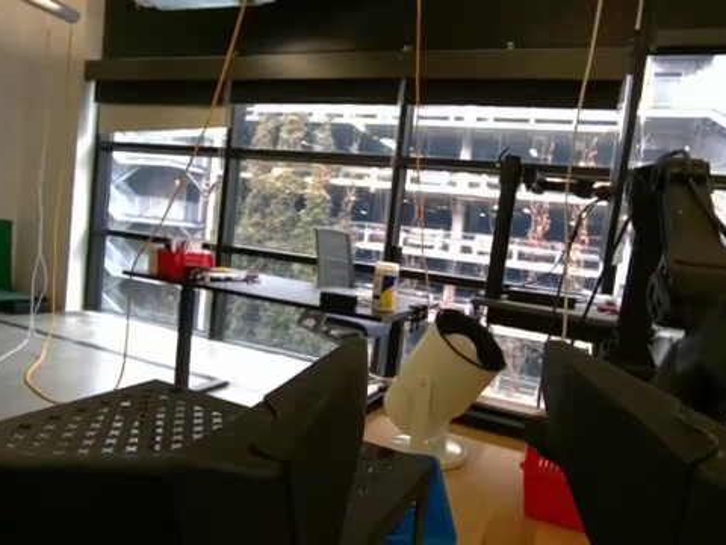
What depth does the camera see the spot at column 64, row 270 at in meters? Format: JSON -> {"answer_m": 4.28}
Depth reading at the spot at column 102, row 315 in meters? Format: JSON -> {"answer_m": 4.57}
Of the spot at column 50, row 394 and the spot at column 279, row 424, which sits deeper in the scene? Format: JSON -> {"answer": "spot at column 50, row 394"}
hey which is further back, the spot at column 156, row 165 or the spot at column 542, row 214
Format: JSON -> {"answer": "spot at column 156, row 165"}
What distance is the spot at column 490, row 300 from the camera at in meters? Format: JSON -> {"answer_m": 1.29}
